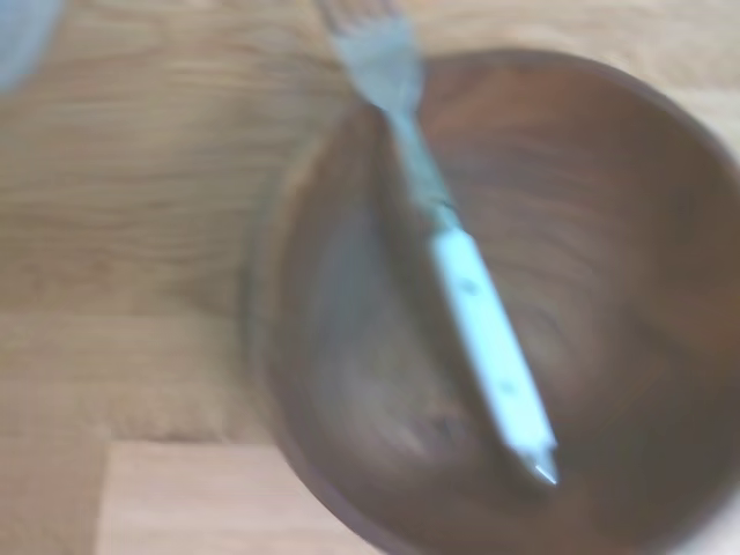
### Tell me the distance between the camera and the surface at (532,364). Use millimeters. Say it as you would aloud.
Two hundred fifty-eight millimetres.

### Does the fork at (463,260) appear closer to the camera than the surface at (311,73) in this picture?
Yes.

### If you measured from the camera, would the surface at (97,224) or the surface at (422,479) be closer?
The surface at (422,479).

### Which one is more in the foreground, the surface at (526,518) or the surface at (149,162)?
The surface at (526,518).

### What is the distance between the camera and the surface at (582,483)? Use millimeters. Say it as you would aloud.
Two hundred thirty-nine millimetres.

